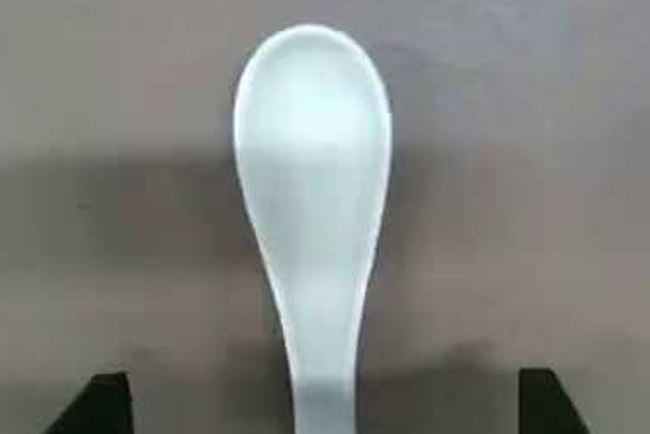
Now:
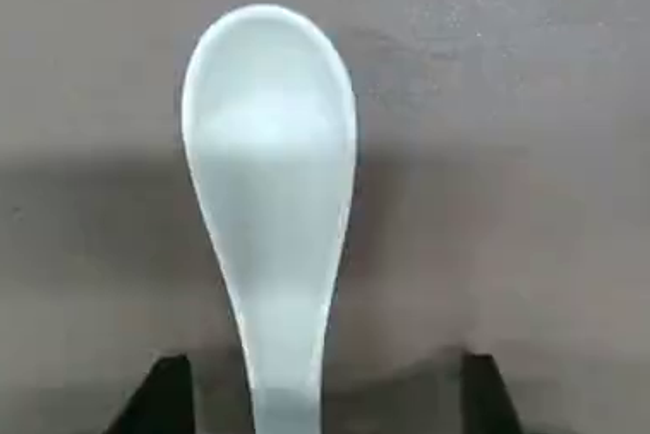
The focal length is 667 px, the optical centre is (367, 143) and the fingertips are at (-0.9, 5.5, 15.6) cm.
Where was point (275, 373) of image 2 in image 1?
[314, 360]
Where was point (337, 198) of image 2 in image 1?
[374, 197]
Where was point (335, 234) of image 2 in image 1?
[372, 230]
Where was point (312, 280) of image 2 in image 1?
[349, 273]
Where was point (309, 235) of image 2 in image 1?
[348, 232]
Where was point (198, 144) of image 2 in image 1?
[246, 152]
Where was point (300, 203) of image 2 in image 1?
[339, 203]
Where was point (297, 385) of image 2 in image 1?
[335, 372]
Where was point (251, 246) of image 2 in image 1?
[292, 243]
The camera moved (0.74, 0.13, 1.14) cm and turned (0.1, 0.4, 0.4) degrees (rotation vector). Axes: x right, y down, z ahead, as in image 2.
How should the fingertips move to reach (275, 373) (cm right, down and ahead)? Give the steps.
Match in image 1: (314, 360)
Lens distortion: small
Corrected for the turn = (314, 360) rotated by (-0.1, -0.4, -0.4) degrees = (311, 362)
Disparity in x = 311 − 275 = 36 px
Pixels from centre = 311 − 367 = -56 px
Depth = (focal length × move right − pixels from centre × move ahead) / disparity = (667 × 0.74 − (-56) × 1.14) / 36 = (493.58 − (-63.84)) / 36 = 557.42 / 36 = 15.5 cm
Right of the camera = (x − centre x) × depth / focal length = (275 − 367) × 15.5 / 667 = -2.1 cm
Down from the camera = (y − centre y) × depth / focal length = (373 − 143) × 15.5 / 667 = 5.3 cm
Offset = (right, down, depth) − fingertips = (-2.1, 5.3, 15.5) − (-0.9, 5.5, 15.6) = (-1.2, -0.2, -0.1) cm
Between the fingers? yes
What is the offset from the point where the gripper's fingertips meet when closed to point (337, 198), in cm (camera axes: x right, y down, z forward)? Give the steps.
Match in image 1: (374, 197)
Lens distortion: small
Corrected for the turn = (374, 197) rotated by (-0.1, -0.4, -0.4) degrees = (370, 198)
Disparity in x = 370 − 337 = 33 px
Pixels from centre = 370 − 367 = 3 px
Depth = (focal length × move right − pixels from centre × move ahead) / disparity = (667 × 0.74 − 3 × 1.14) / 33 = (493.58 − 3.42) / 33 = 490.16 / 33 = 14.9 cm
Right of the camera = (x − centre x) × depth / focal length = (337 − 367) × 14.9 / 667 = -0.7 cm
Down from the camera = (y − centre y) × depth / focal length = (198 − 143) × 14.9 / 667 = 1.2 cm
Offset = (right, down, depth) − fingertips = (-0.7, 1.2, 14.9) − (-0.9, 5.5, 15.6) = (0.2, -4.3, -0.7) cm
Between the fingers? no
